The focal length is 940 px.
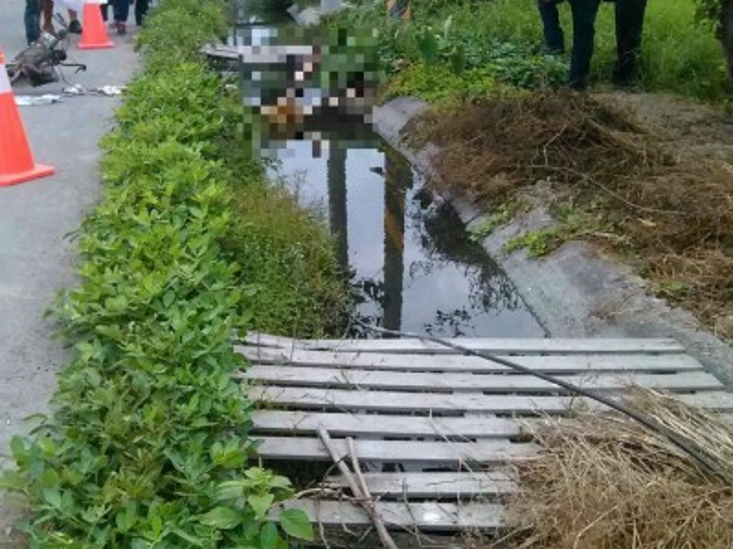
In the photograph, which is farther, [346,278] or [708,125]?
[708,125]

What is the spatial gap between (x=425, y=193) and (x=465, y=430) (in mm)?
4214

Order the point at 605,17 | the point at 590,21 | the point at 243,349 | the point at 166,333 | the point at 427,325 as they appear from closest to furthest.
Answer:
the point at 166,333 → the point at 243,349 → the point at 427,325 → the point at 590,21 → the point at 605,17

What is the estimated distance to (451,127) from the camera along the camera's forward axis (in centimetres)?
741

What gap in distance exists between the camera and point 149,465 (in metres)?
2.67

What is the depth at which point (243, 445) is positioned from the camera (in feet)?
9.59

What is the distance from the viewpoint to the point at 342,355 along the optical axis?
4.00 m

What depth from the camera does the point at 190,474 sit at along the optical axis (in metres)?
2.58

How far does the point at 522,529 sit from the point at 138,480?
44.4 inches

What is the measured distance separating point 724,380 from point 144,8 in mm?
11120

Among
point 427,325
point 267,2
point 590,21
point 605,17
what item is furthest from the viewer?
point 267,2

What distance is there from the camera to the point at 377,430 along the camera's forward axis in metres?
3.32

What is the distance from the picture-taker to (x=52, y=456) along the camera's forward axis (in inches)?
108

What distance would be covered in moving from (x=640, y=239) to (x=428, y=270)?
136 centimetres

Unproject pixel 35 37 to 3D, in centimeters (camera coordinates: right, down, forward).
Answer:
(-375, -269, 1053)

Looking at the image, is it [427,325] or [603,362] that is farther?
[427,325]

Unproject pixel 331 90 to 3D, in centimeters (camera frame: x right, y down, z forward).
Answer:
(-26, -138, 707)

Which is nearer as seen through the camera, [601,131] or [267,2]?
[601,131]

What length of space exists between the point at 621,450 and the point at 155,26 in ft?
28.7

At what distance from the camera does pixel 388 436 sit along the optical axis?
3323mm

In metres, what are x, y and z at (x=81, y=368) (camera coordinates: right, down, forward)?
(-0.98, 0.32, 3.22)

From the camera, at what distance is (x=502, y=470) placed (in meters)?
3.09

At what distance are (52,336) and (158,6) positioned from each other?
9.73 m
